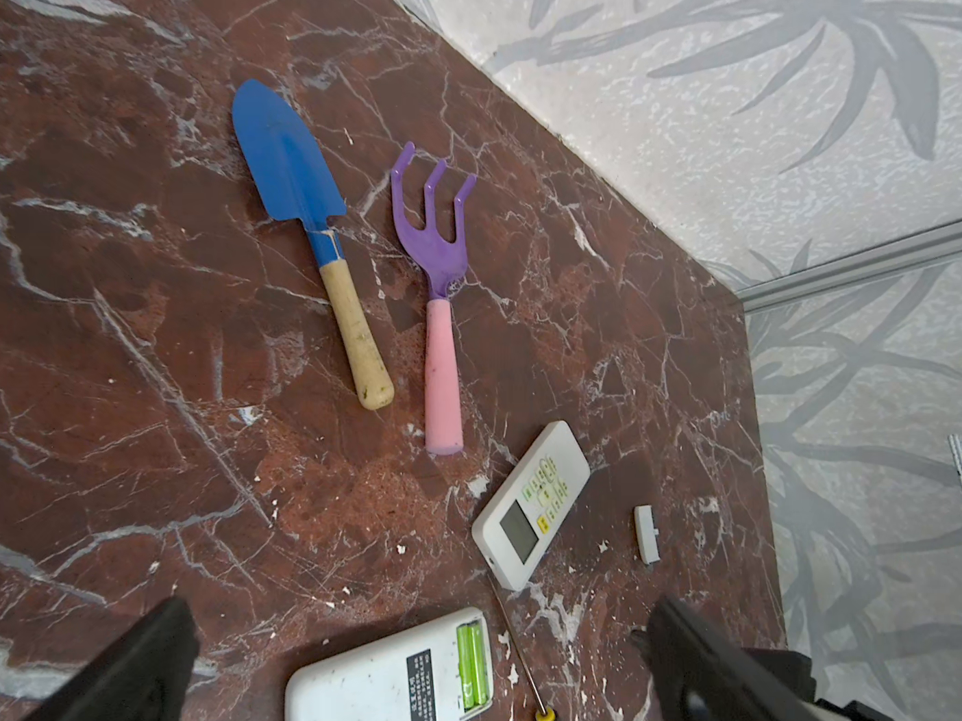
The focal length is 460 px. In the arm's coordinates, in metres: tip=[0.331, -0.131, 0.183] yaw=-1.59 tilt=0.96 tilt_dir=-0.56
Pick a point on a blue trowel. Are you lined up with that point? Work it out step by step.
Blue trowel: at (295, 173)
Spot straight below the gripper: (206, 565)
Gap right in the image ~ 0.022 m
Gap up in the image ~ 0.215 m
Image right, in the arm's axes = (cos(yaw), sin(yaw)) = (cos(-1.59), sin(-1.59)) = (-0.019, -1.000)
Image up, in the arm's axes = (-sin(yaw), cos(yaw)) = (1.000, -0.019)
Move = gap right * image right + gap up * image up = 0.022 * (-0.019, -1.000) + 0.215 * (1.000, -0.019) = (0.215, -0.026) m
New position = tip + move = (0.331, -0.131) + (0.215, -0.026) = (0.546, -0.157) m
Distance to move = sqrt(0.215**2 + (-0.026)**2) = 0.217 m
Lined up (within 0.02 m)? 0.217 >= 0.02, so no
